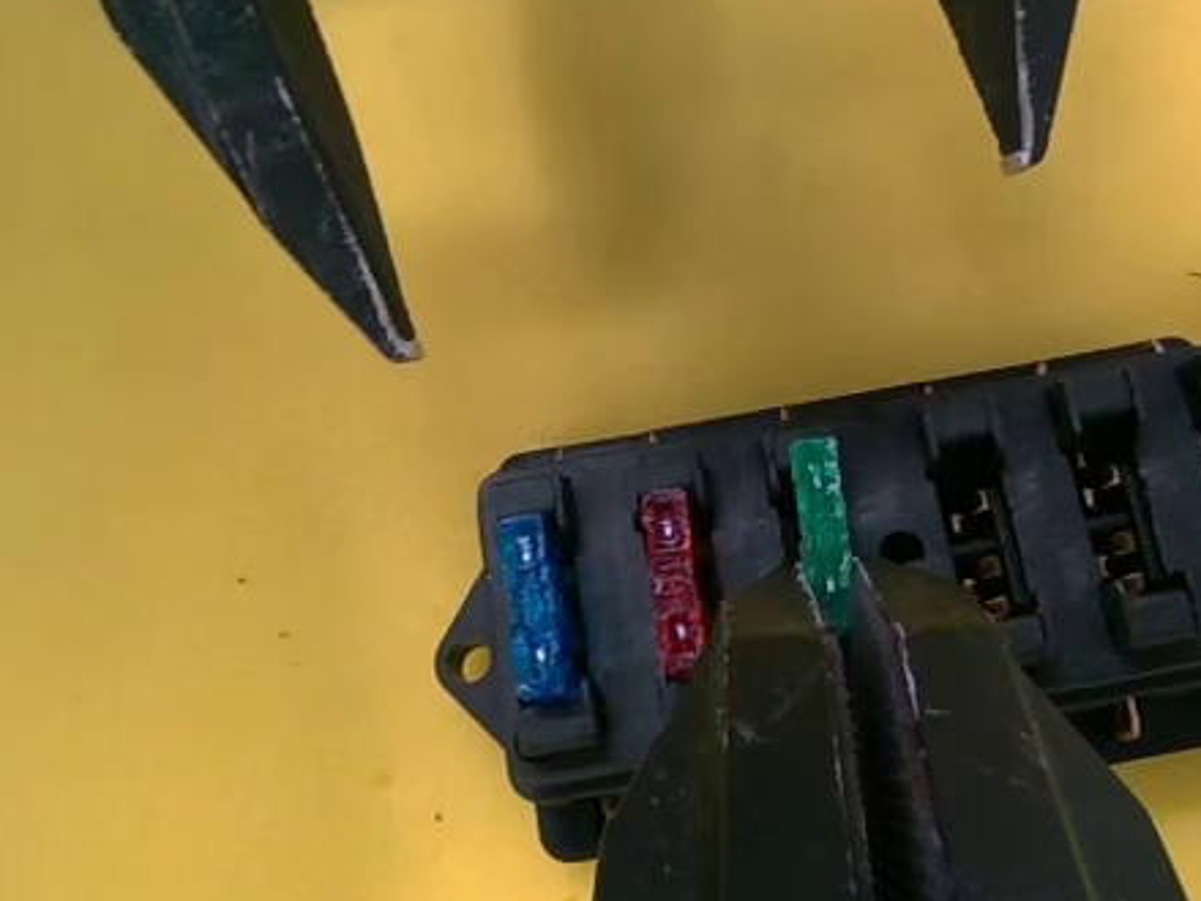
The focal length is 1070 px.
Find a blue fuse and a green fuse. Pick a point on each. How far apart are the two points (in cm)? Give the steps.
Blue fuse: pixel (547, 629), depth ~ 12.0 cm
Green fuse: pixel (825, 547), depth ~ 10.1 cm
Gap in the image plane ~ 3.1 cm
Depth gap = 12.0 - 10.1 = 1.9 cm
Total distance = sqrt(gap in the image plane**2 + depth gap**2) = sqrt(3.1**2 + 1.9**2) = 3.6 cm
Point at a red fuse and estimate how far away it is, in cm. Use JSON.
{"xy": [667, 514], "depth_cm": 12.4}
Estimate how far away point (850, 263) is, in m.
0.159
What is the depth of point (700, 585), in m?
0.123
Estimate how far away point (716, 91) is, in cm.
16.6
